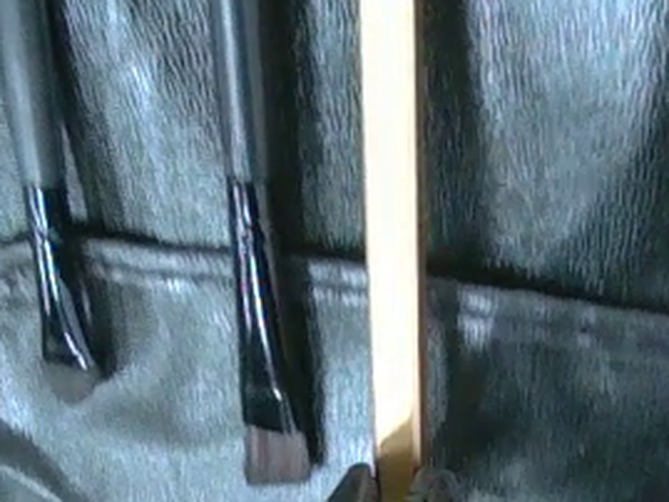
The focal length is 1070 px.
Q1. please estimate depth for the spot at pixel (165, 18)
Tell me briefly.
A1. Roughly 14.4 cm from the viewpoint.

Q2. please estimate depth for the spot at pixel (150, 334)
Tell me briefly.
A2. Roughly 16.5 cm from the viewpoint.

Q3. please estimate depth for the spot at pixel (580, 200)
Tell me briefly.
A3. Roughly 13.8 cm from the viewpoint.

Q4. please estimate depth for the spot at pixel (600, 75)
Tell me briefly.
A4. Roughly 13.0 cm from the viewpoint.

